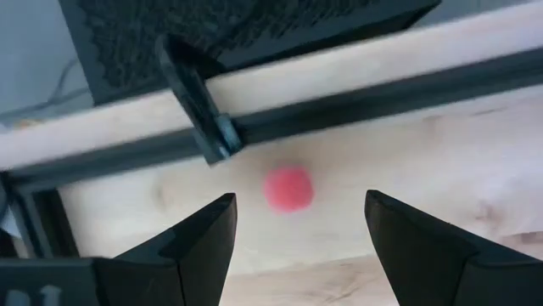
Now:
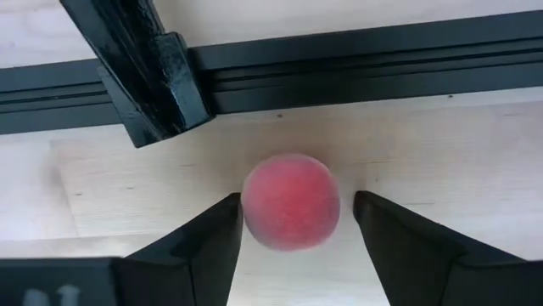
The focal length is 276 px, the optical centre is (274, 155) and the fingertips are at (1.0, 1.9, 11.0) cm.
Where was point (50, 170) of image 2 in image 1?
[156, 188]
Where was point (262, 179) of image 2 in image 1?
[270, 178]
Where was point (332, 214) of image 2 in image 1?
[310, 186]
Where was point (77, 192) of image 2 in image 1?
[171, 200]
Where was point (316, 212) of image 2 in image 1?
[301, 189]
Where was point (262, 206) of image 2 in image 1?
[271, 190]
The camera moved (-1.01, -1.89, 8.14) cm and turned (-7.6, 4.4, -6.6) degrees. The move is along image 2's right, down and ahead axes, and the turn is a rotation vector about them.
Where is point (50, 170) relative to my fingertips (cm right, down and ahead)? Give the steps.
In image 1: (156, 188)
Lens distortion: small
With the camera's turn undone = (156, 188) rotated by (7.6, -4.4, 6.6) degrees = (130, 136)
Shift in x = 130 − 50 = 80 px
Pixels from centre = 130 − 274 = -144 px
Depth = (focal length × move right − pixels from centre × move ahead) / shift = (276 × (-1.01) − (-144) × 8.14) / 80 = (-278.76 − (-1172.16)) / 80 = 893.4 / 80 = 11.2 cm
Right of the camera ≈ -9.3 cm
Down from the camera ≈ 0.6 cm
Offset = (right, down, depth) − fingertips = (-9.3, 0.6, 11.2) − (1.0, 1.9, 11.0) = (-10.3, -1.3, 0.2) cm
Is that point where the fingertips would close? no
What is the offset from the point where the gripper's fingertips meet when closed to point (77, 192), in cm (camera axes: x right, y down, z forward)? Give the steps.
In image 1: (171, 200)
Lens distortion: small
With the camera's turn undone = (171, 200) rotated by (7.6, -4.4, 6.6) degrees = (145, 150)
Shift in x = 145 − 77 = 68 px
Pixels from centre = 145 − 274 = -129 px
Depth = (focal length × move right − pixels from centre × move ahead) / shift = (276 × (-1.01) − (-129) × 8.14) / 68 = (-278.76 − (-1050.06)) / 68 = 771.3 / 68 = 11.3 cm
Right of the camera = (x − centre x) × depth / focal length = (77 − 274) × 11.3 / 276 = -8.1 cm
Down from the camera = (y − centre y) × depth / focal length = (192 − 155) × 11.3 / 276 = 1.5 cm
Offset = (right, down, depth) − fingertips = (-8.1, 1.5, 11.3) − (1.0, 1.9, 11.0) = (-9.1, -0.4, 0.3) cm
Is that point where the fingertips would close? no
